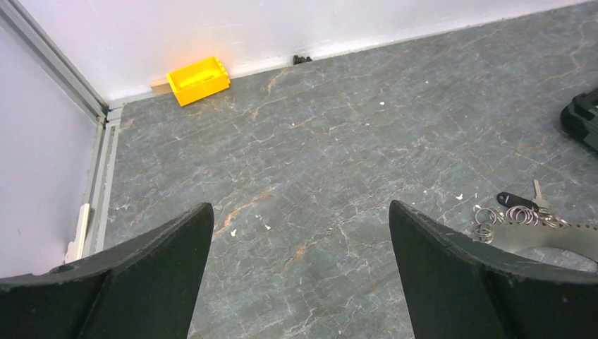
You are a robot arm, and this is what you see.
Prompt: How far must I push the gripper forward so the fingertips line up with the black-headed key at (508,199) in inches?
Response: Approximately 5.8 inches

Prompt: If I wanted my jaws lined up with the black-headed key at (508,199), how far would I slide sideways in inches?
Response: Right: 11.0 inches

